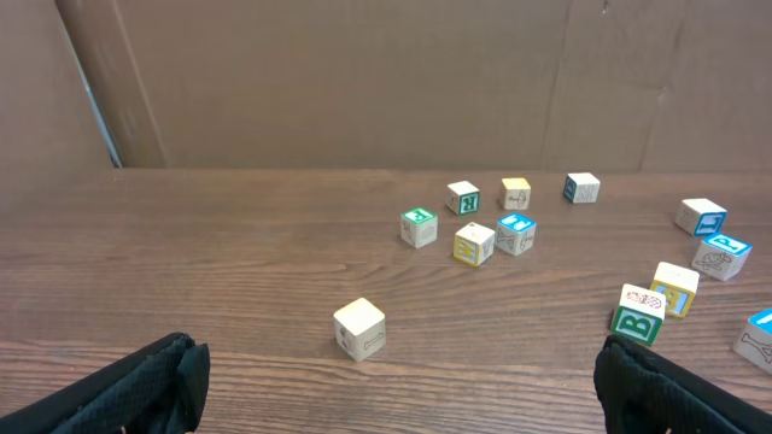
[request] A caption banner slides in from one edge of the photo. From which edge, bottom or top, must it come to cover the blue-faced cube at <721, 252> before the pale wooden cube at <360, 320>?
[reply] top
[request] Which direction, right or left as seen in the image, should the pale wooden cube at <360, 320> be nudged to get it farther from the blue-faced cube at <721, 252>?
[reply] left
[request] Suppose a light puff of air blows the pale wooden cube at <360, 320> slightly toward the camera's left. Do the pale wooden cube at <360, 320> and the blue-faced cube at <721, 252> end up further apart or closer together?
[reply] further apart
